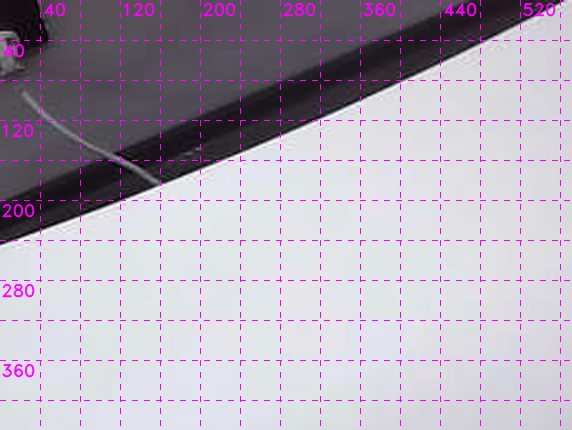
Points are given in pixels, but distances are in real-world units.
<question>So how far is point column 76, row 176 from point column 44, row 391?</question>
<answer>68.8cm.</answer>
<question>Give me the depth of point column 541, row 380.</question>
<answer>37.2cm.</answer>
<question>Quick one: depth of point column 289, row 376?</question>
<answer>36.7cm.</answer>
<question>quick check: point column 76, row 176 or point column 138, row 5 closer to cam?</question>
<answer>Point column 138, row 5.</answer>
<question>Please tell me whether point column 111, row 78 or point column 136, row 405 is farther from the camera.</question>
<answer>Point column 111, row 78.</answer>
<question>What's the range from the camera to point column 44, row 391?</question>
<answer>36.1cm.</answer>
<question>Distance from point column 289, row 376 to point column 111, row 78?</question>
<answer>59.9cm.</answer>
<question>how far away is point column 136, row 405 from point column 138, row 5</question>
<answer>54.4cm.</answer>
